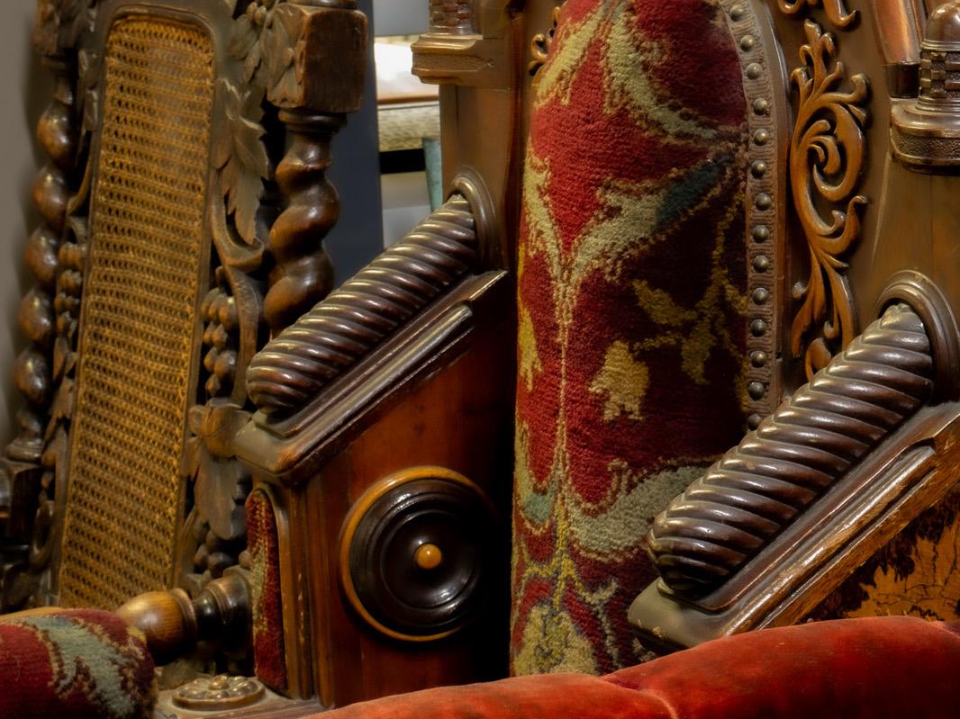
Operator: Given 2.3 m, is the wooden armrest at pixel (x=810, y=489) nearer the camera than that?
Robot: yes
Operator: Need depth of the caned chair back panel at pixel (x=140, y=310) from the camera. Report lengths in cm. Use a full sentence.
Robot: The distance from the camera to the caned chair back panel at pixel (x=140, y=310) is 261.0 cm.
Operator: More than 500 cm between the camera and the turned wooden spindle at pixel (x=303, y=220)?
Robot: no
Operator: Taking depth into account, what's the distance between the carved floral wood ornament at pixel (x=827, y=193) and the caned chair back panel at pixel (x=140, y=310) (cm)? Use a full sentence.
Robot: The distance separating the carved floral wood ornament at pixel (x=827, y=193) and the caned chair back panel at pixel (x=140, y=310) is roughly 102.2 cm.
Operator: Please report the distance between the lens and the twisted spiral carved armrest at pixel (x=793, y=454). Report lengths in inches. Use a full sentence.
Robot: The estimated depth of the twisted spiral carved armrest at pixel (x=793, y=454) from the camera is 67.7 in.
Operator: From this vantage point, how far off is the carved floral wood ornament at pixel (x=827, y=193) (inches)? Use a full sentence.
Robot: Relative to the camera, the carved floral wood ornament at pixel (x=827, y=193) sits at a depth of 71.8 in.
